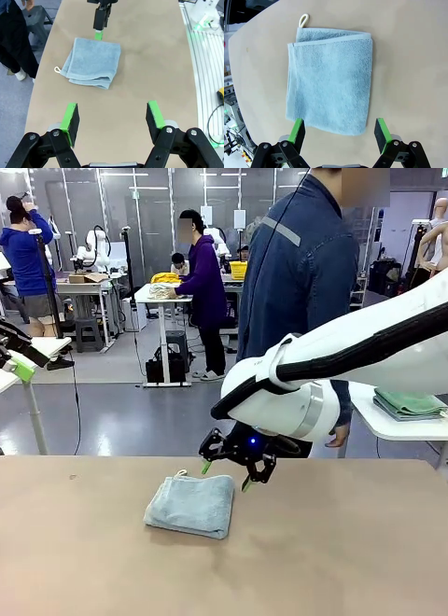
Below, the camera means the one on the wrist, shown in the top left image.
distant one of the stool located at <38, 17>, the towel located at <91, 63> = the stool
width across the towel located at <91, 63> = 195 millimeters
